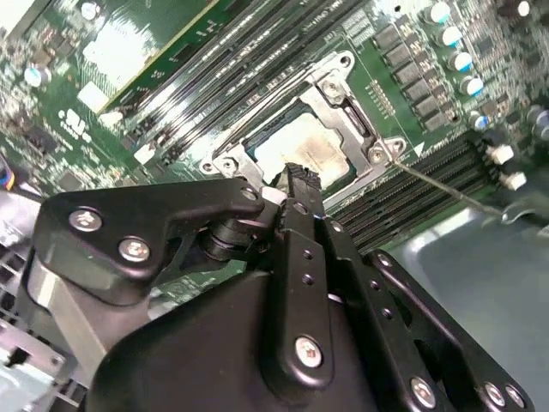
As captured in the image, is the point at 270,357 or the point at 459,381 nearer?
the point at 270,357

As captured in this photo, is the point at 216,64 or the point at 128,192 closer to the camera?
the point at 128,192

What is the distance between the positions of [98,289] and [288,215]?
0.064 meters

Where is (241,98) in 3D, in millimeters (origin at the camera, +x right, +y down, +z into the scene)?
(-16, -55, 178)

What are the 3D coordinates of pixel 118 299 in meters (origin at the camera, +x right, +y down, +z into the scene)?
(-0.030, 0.018, 0.066)

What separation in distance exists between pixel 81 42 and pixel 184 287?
0.544ft

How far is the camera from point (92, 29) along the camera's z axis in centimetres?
16.4

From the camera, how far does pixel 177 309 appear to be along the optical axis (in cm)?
6.8

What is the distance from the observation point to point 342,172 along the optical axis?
0.193m

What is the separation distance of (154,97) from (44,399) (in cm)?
19.6

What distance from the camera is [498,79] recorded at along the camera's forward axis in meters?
0.174

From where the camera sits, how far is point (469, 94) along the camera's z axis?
169mm

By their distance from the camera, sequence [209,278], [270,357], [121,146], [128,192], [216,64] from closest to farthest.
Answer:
[270,357], [128,192], [216,64], [121,146], [209,278]

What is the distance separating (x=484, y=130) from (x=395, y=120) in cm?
4.8

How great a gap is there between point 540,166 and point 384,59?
117 mm

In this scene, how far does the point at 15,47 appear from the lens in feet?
0.551

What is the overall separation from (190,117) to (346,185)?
9.6 cm

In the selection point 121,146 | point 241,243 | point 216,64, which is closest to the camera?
point 241,243

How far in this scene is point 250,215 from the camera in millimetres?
109

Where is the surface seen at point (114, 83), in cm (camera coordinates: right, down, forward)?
(-8.3, -6.3, 17.7)

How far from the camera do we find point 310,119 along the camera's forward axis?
0.177 meters

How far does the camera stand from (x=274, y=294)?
75 millimetres

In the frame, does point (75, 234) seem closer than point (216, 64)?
Yes
